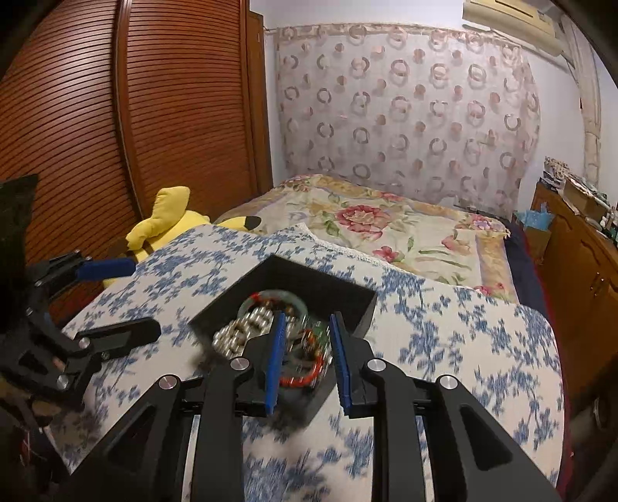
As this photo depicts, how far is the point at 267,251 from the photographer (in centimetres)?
38.1

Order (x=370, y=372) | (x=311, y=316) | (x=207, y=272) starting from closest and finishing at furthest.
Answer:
(x=370, y=372)
(x=311, y=316)
(x=207, y=272)

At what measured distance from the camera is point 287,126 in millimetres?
1995

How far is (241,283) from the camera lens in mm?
239

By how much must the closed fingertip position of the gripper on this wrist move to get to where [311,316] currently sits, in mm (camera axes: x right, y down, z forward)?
(3, 28, 139)

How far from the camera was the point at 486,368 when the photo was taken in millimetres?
183

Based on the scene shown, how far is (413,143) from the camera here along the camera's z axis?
1617 mm

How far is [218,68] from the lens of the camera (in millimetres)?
797

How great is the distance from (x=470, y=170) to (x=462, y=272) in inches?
51.80

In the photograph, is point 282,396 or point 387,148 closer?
point 282,396

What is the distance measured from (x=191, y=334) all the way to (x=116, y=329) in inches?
6.40

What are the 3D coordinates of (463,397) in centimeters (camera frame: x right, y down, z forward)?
(5.0, 4.4, 5.5)

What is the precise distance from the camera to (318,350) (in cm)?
19.8

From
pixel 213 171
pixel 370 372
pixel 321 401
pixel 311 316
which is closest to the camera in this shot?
pixel 370 372

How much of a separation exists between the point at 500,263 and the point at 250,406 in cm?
106.8

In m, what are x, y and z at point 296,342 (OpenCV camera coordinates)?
(-0.010, 0.077, 0.216)

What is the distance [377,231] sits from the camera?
0.976 meters

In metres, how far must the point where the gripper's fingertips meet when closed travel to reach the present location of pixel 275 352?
0.043

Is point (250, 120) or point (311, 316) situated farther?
point (250, 120)

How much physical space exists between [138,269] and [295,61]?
2180 millimetres

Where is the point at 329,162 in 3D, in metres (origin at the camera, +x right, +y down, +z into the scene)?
(0.199, -0.896, 2.037)

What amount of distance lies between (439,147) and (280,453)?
204.8 cm

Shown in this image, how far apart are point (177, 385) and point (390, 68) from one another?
2.125 meters

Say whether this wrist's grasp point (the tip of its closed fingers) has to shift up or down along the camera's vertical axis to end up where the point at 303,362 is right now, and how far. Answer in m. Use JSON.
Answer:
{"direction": "down", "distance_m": 0.054}

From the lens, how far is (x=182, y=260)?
369 millimetres

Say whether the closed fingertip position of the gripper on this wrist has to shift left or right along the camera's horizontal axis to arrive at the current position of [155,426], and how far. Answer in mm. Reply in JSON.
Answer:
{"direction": "left", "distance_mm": 44}

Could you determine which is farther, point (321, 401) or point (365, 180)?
point (365, 180)
